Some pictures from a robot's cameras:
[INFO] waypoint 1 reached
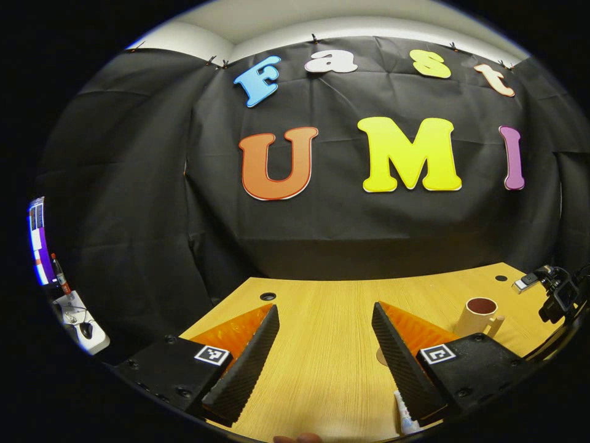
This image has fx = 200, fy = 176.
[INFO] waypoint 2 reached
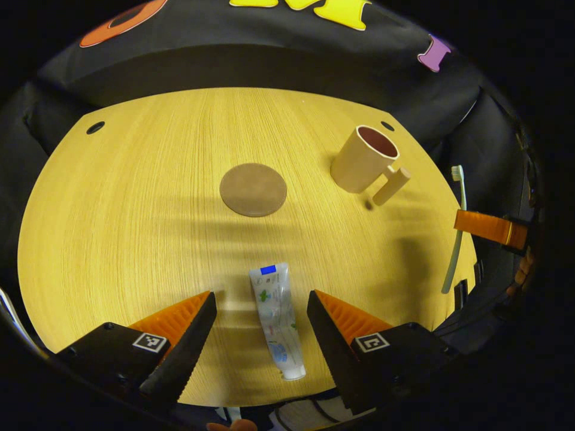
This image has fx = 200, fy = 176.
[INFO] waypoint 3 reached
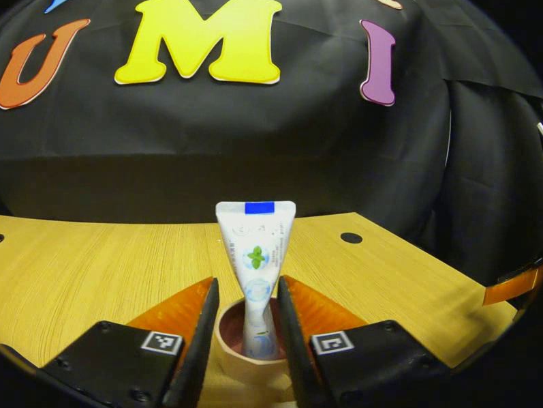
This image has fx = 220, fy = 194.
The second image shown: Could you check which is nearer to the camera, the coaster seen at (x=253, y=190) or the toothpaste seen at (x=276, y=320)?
the toothpaste
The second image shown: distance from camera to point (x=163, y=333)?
about 6.9 cm
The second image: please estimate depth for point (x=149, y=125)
about 26.3 cm
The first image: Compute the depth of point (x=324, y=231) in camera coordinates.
about 60.7 cm
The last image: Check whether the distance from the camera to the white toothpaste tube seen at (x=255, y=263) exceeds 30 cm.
no
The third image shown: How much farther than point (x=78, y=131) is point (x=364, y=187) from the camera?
about 32.3 cm
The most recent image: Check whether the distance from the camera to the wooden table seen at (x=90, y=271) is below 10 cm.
no
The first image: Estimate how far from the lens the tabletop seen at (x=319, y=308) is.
about 45.8 cm
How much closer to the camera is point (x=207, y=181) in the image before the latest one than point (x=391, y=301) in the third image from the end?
20.3 cm
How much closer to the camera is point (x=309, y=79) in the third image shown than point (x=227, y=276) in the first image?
38.7 cm
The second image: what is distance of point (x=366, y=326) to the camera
about 8.9 cm
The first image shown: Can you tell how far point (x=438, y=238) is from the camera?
about 49.3 cm
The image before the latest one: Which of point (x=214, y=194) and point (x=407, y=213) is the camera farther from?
point (x=407, y=213)
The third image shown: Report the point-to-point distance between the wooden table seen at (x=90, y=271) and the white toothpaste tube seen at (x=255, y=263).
about 32.6 cm
